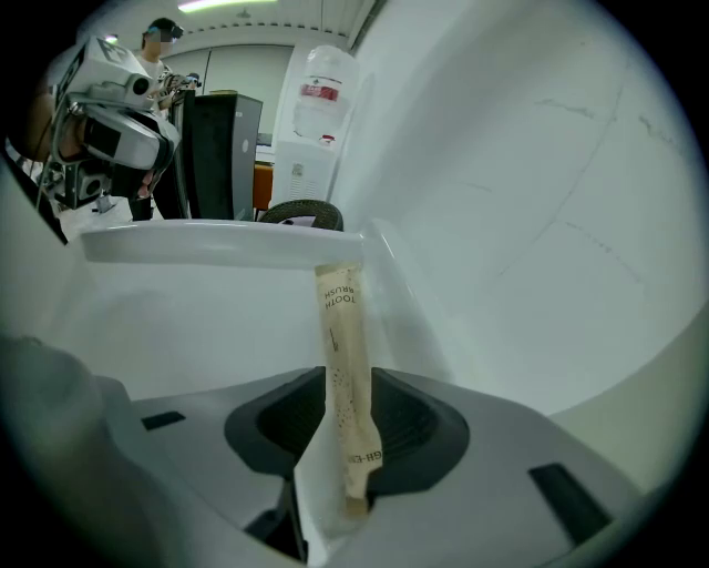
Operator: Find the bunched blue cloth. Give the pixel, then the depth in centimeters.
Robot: Not in frame.
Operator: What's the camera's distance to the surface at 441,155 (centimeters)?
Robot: 14.2 centimeters.
